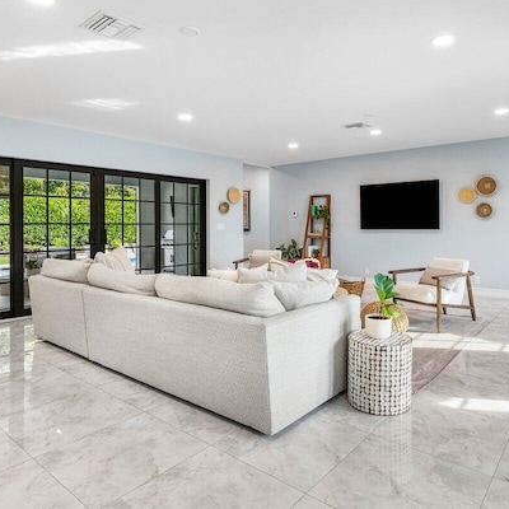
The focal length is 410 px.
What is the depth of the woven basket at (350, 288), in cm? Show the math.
Endpoints: (338, 287), (364, 288)
Physical size ≈ 30.3 cm
Apparent size = √((364 − 338)² + (288 − 287)²) = 26 px
Distance from the camera = focal length × physical size ÷ apparent size = 410 × 30.3 ÷ 26 = 477.8 cm
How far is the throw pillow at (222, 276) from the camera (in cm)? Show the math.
Endpoints: (206, 271), (238, 277)
Physical size ≈ 28.2 cm
Apparent size = √((238 − 206)² + (277 − 271)²) = 33 px
Distance from the camera = focal length × physical size ÷ apparent size = 410 × 28.2 ÷ 33 = 350.4 cm
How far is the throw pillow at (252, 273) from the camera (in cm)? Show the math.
Endpoints: (237, 276), (268, 272)
Physical size ≈ 22.6 cm
Apparent size = √((268 − 237)² + (276 − 272)²) = 31 px
Distance from the camera = focal length × physical size ÷ apparent size = 410 × 22.6 ÷ 31 = 298.9 cm
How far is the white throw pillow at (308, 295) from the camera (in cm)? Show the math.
Endpoints: (273, 291), (336, 289)
Physical size ≈ 38.9 cm
Apparent size = √((336 − 273)² + (291 − 289)²) = 63 px
Distance from the camera = focal length × physical size ÷ apparent size = 410 × 38.9 ÷ 63 = 253.2 cm
